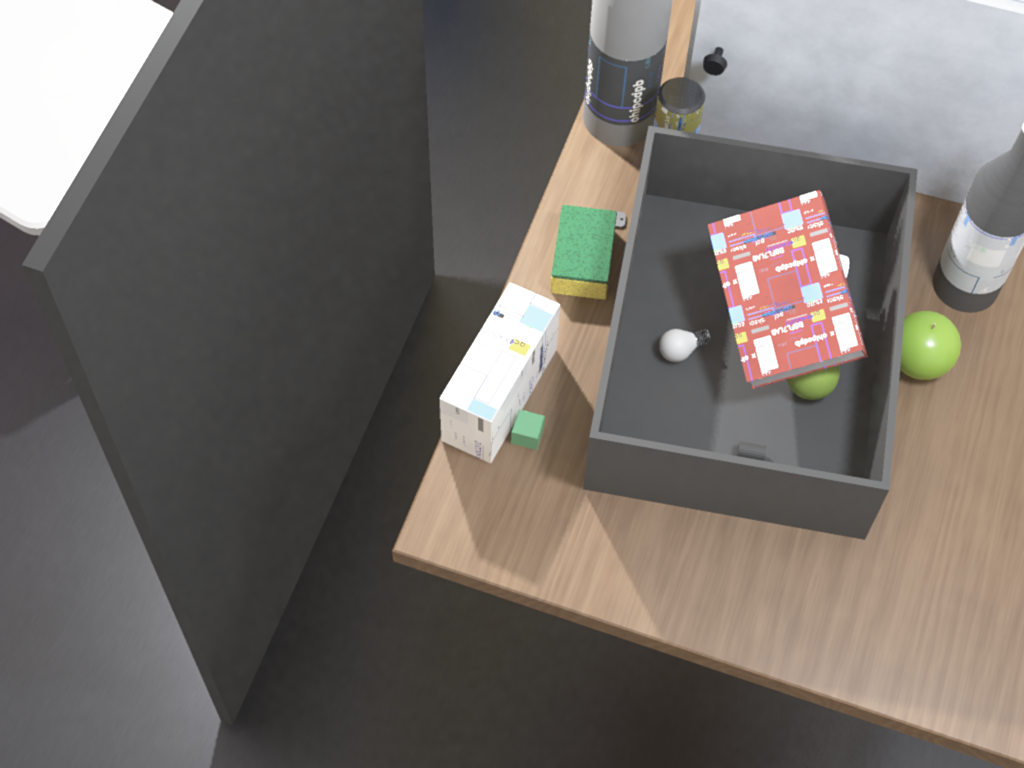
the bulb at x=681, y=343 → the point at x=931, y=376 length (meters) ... 0.27
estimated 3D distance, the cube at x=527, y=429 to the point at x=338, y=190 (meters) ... 0.59
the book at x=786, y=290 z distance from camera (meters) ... 1.74
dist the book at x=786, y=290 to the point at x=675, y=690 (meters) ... 1.00
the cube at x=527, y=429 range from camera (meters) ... 1.77
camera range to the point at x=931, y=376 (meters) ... 1.81
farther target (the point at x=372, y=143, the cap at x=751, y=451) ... point at x=372, y=143
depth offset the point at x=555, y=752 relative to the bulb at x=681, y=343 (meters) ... 0.70
